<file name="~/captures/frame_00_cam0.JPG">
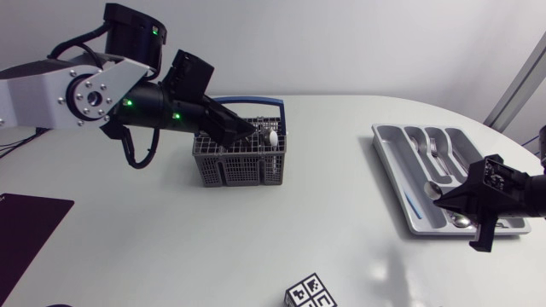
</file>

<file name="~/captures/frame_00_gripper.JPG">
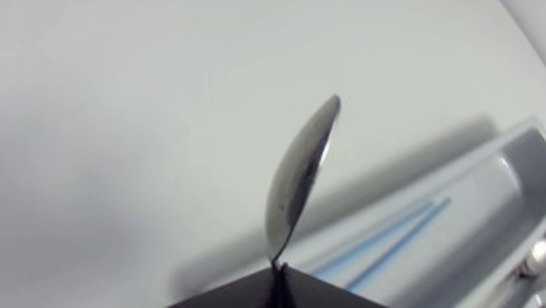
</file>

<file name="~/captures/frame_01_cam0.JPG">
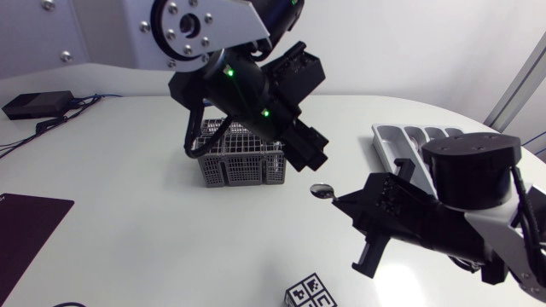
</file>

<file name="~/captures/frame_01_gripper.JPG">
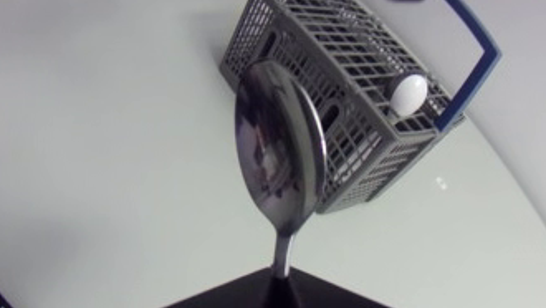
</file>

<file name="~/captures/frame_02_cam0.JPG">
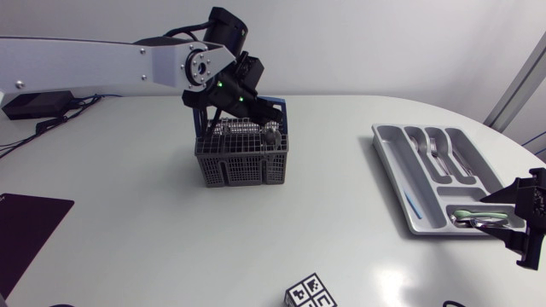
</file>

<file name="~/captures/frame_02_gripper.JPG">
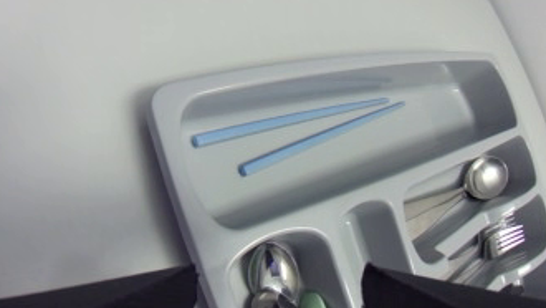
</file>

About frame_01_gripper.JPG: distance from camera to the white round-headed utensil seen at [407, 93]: 28.1 cm
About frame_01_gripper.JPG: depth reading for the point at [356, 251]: 34.0 cm
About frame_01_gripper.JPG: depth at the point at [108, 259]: 23.9 cm
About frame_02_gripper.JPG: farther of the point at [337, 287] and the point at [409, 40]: the point at [409, 40]
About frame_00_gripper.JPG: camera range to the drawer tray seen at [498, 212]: 31.7 cm
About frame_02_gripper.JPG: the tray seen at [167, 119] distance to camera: 18.1 cm
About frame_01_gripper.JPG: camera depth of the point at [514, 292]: 40.6 cm
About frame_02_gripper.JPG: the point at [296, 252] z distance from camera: 21.0 cm
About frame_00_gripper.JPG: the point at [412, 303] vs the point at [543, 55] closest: the point at [412, 303]
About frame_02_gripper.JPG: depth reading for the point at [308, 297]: 20.6 cm
